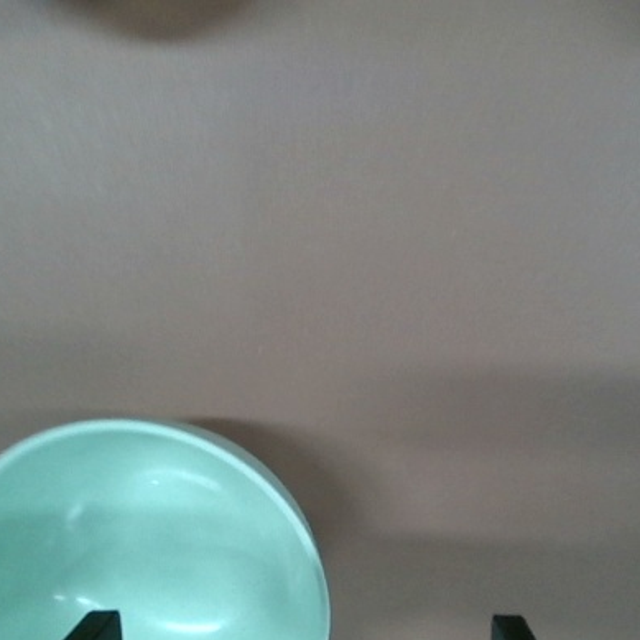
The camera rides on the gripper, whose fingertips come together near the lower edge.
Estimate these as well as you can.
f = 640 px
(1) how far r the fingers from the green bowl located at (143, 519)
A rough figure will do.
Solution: 13 cm
